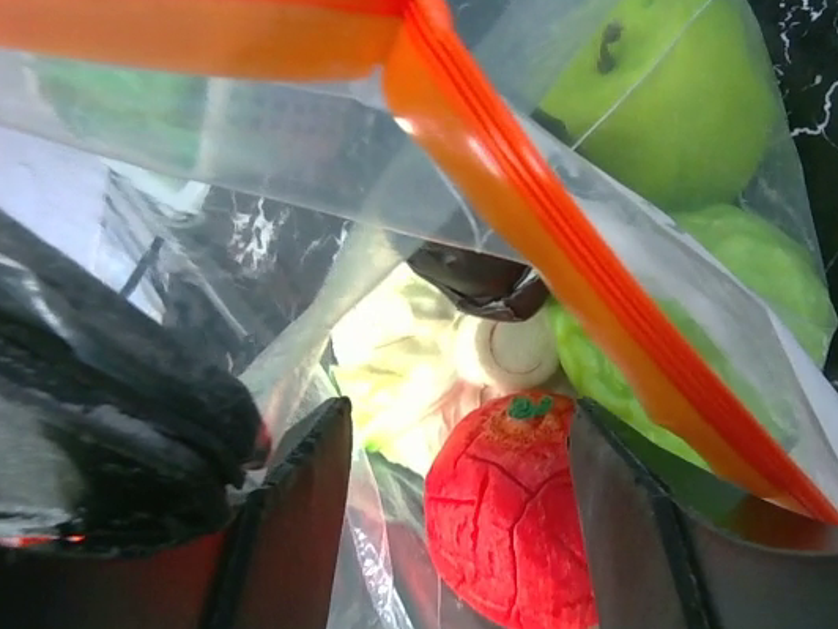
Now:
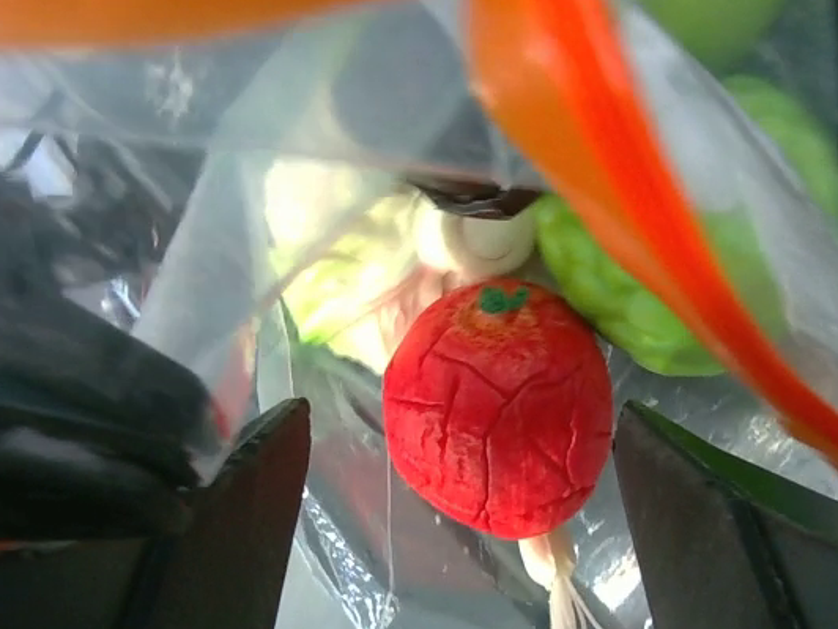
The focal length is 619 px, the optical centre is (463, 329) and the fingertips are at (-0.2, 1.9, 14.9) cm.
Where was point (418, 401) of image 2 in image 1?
[452, 498]
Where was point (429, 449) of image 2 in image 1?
[463, 543]
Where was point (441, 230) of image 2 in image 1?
[475, 347]
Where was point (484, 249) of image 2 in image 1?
[513, 364]
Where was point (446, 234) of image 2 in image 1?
[480, 350]
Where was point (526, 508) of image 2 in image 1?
[554, 604]
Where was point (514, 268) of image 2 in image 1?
[541, 382]
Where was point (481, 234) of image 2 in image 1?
[510, 349]
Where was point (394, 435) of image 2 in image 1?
[433, 533]
